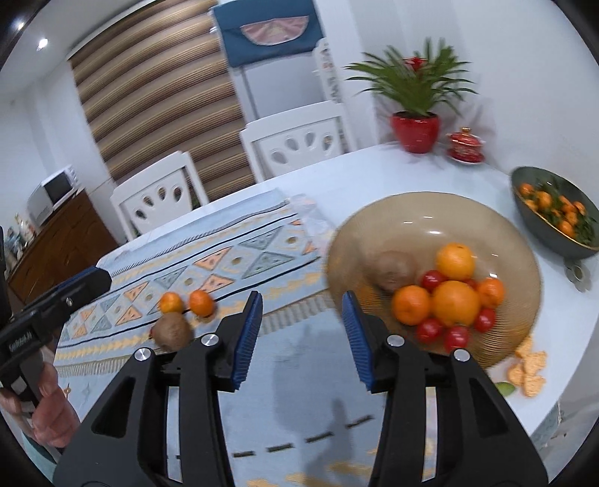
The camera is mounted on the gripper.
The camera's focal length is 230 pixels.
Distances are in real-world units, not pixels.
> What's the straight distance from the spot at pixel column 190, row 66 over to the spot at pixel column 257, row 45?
Just about 33.4 in.
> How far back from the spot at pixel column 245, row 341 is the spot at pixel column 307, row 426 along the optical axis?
3.5 in more distance.
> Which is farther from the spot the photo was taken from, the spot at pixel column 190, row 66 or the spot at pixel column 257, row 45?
That would be the spot at pixel column 190, row 66.
